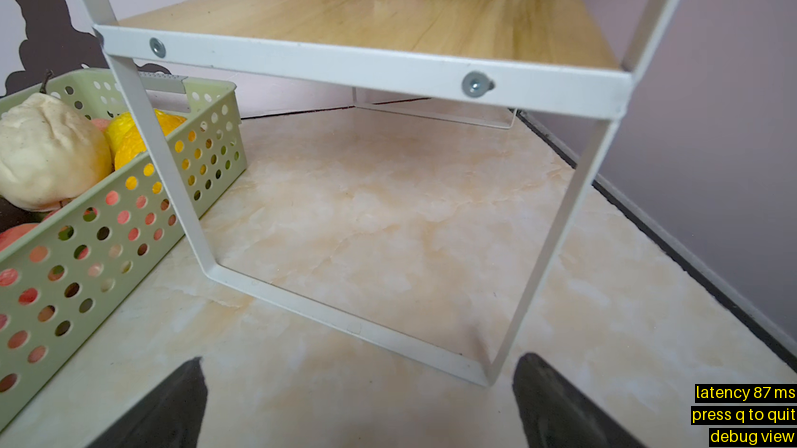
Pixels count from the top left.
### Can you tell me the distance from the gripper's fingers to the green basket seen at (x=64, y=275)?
Estimated at 7.5 inches.

